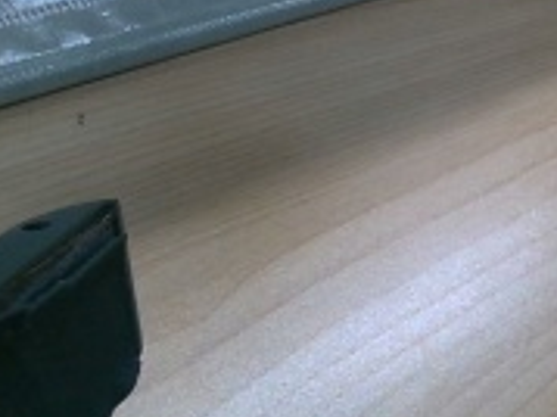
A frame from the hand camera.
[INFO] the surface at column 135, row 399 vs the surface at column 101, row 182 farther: the surface at column 101, row 182
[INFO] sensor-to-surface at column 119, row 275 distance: 0.091 meters
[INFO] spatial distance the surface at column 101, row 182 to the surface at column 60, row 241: 0.105 meters
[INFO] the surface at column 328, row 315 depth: 0.163 meters
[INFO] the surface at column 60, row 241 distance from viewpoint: 0.083 meters
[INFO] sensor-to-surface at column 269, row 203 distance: 0.182 meters
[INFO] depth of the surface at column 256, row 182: 0.187 meters
